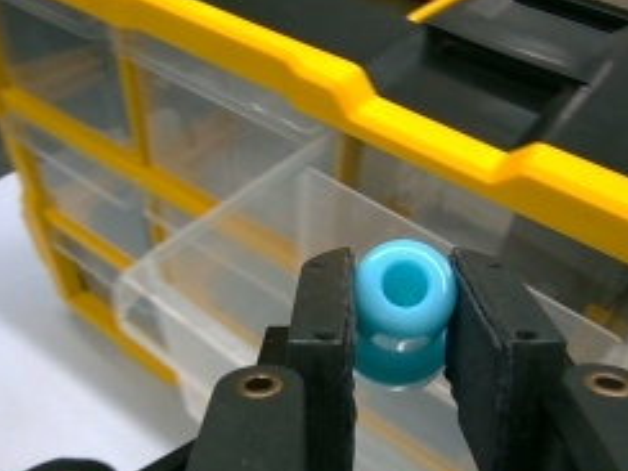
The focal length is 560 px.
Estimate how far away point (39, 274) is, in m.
0.51
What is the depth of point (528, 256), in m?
0.20
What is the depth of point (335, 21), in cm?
22.3
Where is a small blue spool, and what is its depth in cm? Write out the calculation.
Pixel: (405, 289)
Edges: (405, 240), (405, 384)
Span in pixels = 384 - 240 = 144 px
Physical span ≈ 2.5 cm
Distance from the camera = focal length * physical span / span in pixels = 560 * 2.5 / 144 = 9.7 cm
